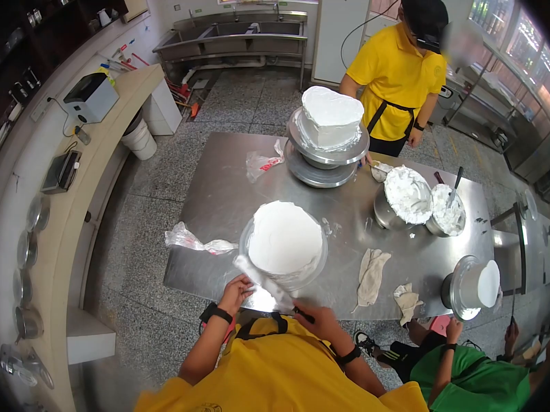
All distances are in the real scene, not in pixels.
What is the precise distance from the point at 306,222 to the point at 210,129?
178.3 cm

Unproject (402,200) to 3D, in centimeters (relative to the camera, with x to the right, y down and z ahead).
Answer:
(54.4, -2.5, 78.0)

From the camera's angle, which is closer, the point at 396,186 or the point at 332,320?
the point at 332,320

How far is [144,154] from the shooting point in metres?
1.759

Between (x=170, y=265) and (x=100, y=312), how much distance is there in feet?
4.589

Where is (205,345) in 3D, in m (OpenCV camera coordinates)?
(-0.172, 0.356, 0.429)

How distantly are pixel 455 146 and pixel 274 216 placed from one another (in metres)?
2.713

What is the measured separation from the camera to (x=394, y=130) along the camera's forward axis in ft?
3.031

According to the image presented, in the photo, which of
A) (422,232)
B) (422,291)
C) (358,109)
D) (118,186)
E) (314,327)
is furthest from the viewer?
(118,186)

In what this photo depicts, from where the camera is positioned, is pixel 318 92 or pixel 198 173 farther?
pixel 198 173

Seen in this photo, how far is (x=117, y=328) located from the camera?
1.179 m

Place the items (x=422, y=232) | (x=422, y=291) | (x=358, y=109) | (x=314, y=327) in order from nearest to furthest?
(x=314, y=327) < (x=358, y=109) < (x=422, y=291) < (x=422, y=232)

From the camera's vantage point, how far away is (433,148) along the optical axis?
1878 millimetres

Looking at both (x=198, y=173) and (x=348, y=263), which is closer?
(x=348, y=263)

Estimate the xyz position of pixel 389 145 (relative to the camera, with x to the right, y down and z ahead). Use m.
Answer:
(0.688, -0.361, 1.100)

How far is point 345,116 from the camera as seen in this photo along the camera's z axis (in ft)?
1.849

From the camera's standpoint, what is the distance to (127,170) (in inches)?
69.70

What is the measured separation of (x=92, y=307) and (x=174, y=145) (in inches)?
71.09

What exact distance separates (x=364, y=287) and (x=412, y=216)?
0.319m

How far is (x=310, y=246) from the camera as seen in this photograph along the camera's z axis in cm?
59.2

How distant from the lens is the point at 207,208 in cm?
86.1

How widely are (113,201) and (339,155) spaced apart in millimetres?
2032

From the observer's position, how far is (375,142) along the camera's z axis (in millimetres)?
1077
